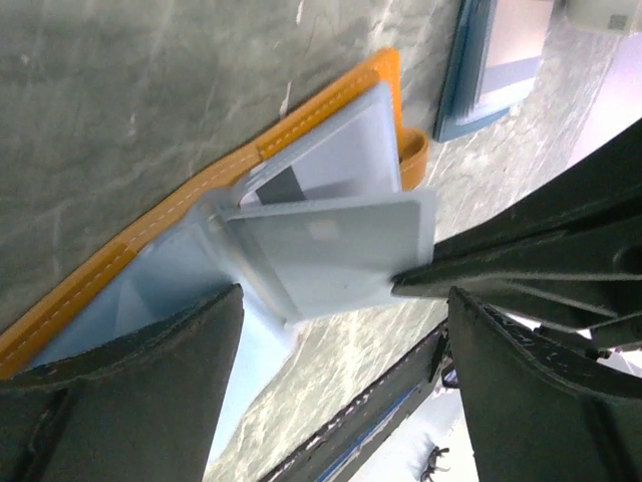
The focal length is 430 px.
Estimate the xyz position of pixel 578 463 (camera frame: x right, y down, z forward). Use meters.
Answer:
(0.037, 0.032, 0.058)

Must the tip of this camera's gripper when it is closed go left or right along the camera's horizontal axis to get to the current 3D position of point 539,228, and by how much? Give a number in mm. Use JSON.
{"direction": "right", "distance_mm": 61}

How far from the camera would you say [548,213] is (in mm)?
128

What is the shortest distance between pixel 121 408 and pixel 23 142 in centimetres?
5.5

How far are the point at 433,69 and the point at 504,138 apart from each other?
0.491ft

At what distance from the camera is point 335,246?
140 mm

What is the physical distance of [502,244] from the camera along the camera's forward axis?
0.14 m

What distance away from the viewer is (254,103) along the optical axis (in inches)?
5.07

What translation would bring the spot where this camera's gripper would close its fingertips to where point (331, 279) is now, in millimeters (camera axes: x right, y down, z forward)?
(-3, -4, 8)

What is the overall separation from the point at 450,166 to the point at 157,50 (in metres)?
0.20

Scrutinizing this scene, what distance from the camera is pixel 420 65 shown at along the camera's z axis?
18.7 cm

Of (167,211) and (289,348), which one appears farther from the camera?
(289,348)

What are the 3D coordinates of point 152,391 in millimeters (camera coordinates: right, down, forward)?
(-34, 30, 90)

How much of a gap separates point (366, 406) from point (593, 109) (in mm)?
516

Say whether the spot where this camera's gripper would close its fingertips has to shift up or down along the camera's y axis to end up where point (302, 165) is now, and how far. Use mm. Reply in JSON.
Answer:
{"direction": "up", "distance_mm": 42}

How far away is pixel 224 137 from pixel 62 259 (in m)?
0.05

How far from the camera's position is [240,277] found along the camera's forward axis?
14.8cm

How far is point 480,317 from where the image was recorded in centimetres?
10.7

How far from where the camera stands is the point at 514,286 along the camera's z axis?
14.6 centimetres

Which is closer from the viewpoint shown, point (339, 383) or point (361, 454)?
point (339, 383)

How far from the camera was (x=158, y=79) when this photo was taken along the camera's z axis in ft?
0.34

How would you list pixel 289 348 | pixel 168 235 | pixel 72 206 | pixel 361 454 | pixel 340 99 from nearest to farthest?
pixel 72 206
pixel 168 235
pixel 340 99
pixel 289 348
pixel 361 454

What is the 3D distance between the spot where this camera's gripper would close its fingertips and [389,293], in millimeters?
27

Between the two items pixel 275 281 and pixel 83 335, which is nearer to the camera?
pixel 83 335

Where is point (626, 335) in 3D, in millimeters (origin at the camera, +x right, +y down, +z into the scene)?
(111, 34, 146)

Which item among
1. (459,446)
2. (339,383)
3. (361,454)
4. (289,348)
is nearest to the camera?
(289,348)

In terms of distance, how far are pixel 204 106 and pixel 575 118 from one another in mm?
522
